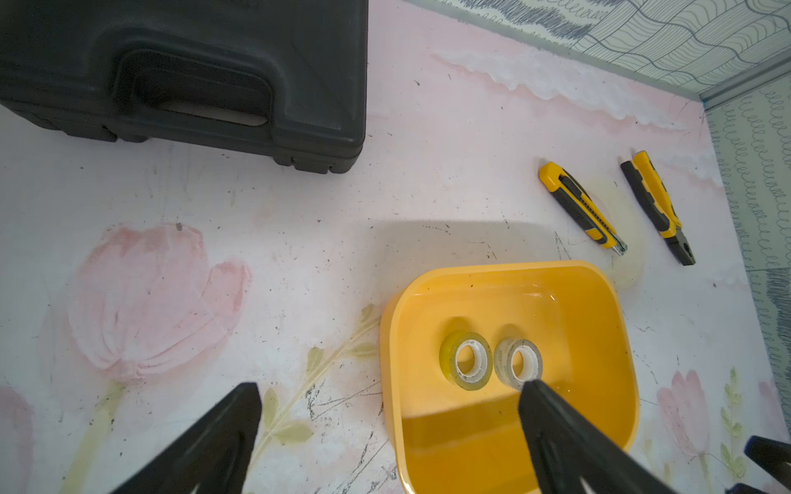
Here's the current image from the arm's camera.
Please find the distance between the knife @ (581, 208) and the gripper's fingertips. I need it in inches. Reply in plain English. The straight-line distance between the gripper tips and the knife @ (581, 208) is 14.2 inches.
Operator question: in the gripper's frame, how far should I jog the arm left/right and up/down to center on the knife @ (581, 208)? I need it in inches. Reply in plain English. To line the gripper up with the knife @ (581, 208) in its own frame, it should move 9.5 inches to the right and 1.4 inches down.
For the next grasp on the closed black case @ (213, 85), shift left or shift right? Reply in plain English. From the hand's current position, the closed black case @ (213, 85) is to the left.
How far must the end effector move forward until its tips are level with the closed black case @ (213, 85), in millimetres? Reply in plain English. The remaining forward travel before the fingers are even with the closed black case @ (213, 85) is 173 millimetres.
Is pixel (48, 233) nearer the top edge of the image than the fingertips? Yes.
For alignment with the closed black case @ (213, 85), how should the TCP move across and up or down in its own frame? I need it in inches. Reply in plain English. The sideways and vertical offset from the gripper's axis to the closed black case @ (213, 85) is 5.2 inches to the left and 3.6 inches up.
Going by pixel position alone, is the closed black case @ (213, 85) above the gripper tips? Yes.
